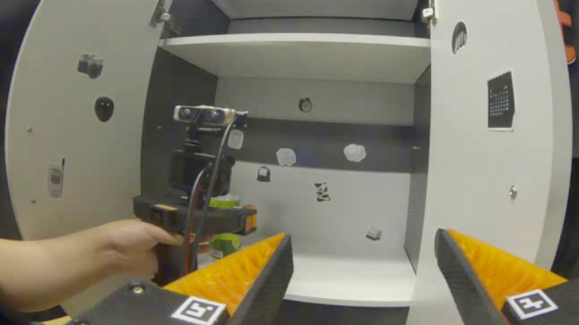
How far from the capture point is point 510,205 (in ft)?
0.446

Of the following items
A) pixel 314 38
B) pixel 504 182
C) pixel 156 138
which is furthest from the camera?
pixel 156 138

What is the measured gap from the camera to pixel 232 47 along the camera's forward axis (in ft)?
1.442

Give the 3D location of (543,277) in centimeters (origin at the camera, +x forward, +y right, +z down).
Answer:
(6.9, 8.9, 5.7)

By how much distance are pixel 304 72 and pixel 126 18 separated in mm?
372

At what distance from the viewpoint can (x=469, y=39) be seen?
0.195 m

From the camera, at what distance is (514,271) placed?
81 millimetres

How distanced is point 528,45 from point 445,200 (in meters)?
0.205

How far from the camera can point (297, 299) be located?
0.433 metres

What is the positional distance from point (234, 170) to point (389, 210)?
0.389 m

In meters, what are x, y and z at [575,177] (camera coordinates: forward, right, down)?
(0.566, 0.871, 0.108)

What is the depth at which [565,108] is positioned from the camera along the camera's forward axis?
0.091 m

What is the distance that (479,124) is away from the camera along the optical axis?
0.608 feet

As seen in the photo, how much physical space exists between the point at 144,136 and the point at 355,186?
1.507 feet

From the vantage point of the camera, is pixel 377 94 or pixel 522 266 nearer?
pixel 522 266

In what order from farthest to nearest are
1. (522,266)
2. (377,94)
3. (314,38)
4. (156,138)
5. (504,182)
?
1. (377,94)
2. (156,138)
3. (314,38)
4. (504,182)
5. (522,266)

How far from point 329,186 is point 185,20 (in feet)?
1.698

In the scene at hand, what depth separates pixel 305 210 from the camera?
26.84 inches

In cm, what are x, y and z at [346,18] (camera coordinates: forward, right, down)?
(60.3, 12.4, -39.4)

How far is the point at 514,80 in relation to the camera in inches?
5.04

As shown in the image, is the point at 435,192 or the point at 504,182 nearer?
the point at 504,182

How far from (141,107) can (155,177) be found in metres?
0.148

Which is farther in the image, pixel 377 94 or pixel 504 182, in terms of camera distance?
pixel 377 94
